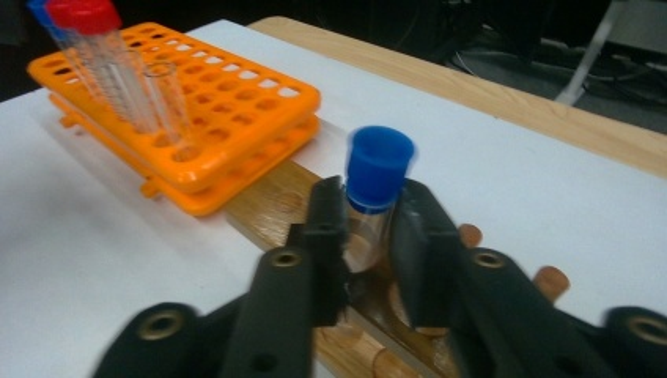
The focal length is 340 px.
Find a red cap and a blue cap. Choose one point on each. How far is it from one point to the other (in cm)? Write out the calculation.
Red cap: pixel (101, 16), depth ~ 17.0 cm
Blue cap: pixel (383, 148), depth ~ 7.6 cm
Gap across the image ~ 14.9 cm
Depth gap = 17.0 - 7.6 = 9.4 cm
Straight-line distance = sqrt(gap across the image**2 + depth gap**2) = sqrt(14.9**2 + 9.4**2) = 17.6 cm
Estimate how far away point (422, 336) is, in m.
0.075
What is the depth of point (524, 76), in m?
1.587
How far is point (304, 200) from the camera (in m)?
0.125
